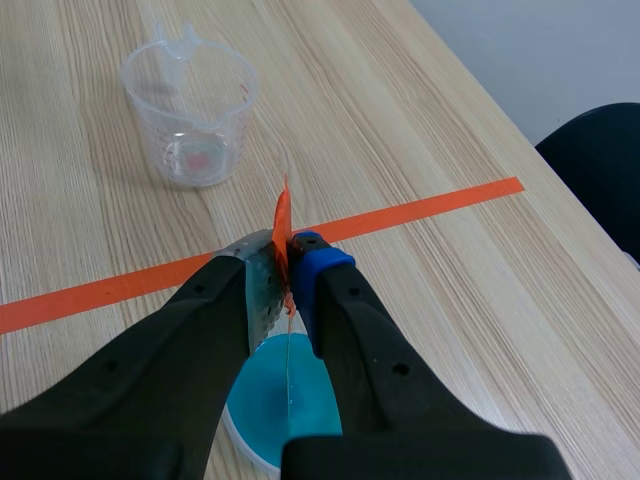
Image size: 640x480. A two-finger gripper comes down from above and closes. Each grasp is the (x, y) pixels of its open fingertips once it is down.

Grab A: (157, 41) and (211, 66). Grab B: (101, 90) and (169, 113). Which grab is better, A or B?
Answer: B

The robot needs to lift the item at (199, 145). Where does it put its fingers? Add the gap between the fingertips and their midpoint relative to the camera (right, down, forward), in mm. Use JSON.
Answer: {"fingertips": [[116, 89], [164, 98]], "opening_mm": 35, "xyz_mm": [-142, -110, 297]}

